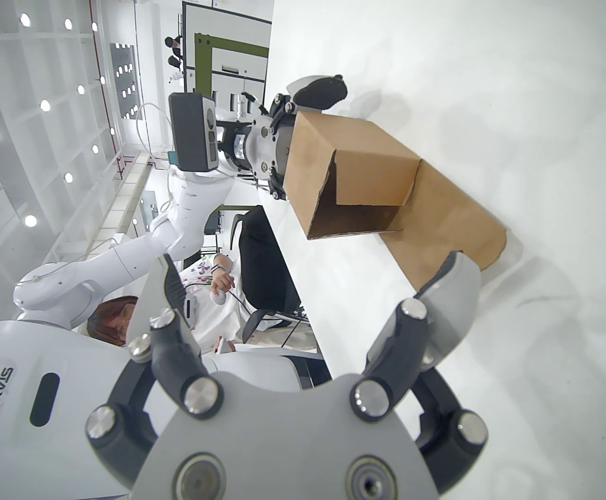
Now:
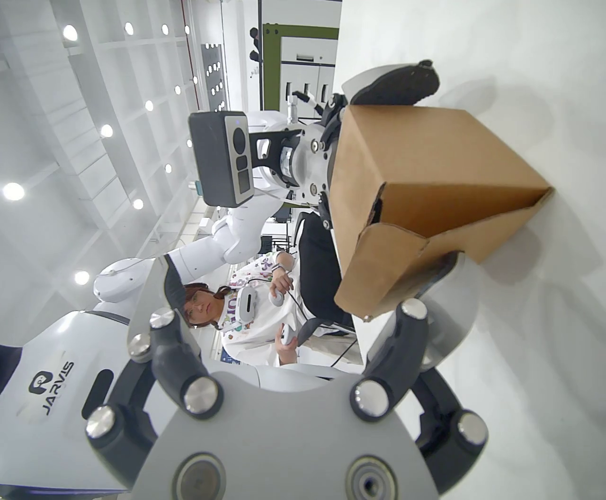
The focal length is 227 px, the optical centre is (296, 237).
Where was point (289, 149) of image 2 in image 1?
[242, 136]
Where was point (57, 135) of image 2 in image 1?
out of view
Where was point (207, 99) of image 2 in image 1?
[117, 101]
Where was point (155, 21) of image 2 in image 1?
[57, 14]
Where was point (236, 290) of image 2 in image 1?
hidden
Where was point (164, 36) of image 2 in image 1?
[67, 31]
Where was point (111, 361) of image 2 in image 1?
[55, 364]
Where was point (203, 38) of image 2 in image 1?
[113, 37]
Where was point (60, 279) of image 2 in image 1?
out of view
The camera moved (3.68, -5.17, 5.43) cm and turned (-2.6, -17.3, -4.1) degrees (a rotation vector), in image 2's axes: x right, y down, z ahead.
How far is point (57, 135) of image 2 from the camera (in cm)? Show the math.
Same point in image 1: out of view, so can't triangulate
Estimated depth ≈ 342.1 cm
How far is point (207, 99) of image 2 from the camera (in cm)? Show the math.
Same point in image 1: (117, 101)
Lens distortion: too large to triangulate
Estimated depth ≈ 671.3 cm
